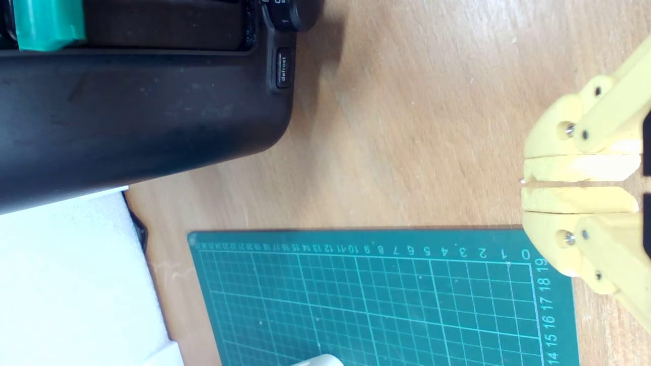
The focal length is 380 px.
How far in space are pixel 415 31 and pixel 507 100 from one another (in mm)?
84

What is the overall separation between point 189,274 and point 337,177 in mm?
312

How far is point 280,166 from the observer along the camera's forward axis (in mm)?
397

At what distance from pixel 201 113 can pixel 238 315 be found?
329 mm

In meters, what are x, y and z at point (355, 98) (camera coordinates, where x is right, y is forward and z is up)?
(0.036, 0.325, 0.081)

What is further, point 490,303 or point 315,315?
point 315,315

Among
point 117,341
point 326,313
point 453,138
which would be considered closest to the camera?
point 453,138

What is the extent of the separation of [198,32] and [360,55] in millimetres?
136

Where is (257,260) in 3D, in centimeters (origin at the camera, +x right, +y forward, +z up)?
(-6.7, 45.1, -8.1)

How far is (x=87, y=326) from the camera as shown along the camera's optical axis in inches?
21.33

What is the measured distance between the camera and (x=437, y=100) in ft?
0.936

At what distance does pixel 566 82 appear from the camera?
23.6 cm

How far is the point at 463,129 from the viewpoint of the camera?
27.9cm

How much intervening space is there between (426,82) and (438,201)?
0.092 meters

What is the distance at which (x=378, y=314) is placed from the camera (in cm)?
36.0

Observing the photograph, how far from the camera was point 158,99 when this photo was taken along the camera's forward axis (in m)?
0.226

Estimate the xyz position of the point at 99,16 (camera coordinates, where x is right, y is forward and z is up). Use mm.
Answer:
(-106, 188, 87)

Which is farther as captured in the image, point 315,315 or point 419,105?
point 315,315

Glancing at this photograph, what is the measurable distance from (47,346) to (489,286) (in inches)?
21.58

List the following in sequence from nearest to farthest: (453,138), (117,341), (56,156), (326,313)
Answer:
(56,156)
(453,138)
(326,313)
(117,341)

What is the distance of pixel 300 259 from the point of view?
16.02 inches

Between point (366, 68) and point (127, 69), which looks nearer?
point (127, 69)

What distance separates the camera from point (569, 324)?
264 millimetres
